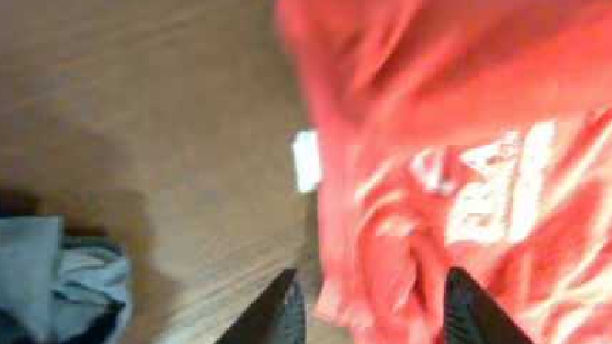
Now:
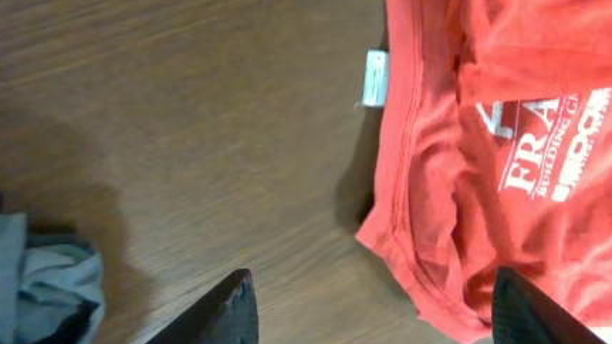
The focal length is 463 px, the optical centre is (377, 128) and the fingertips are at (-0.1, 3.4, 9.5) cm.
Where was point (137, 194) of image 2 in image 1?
[162, 200]
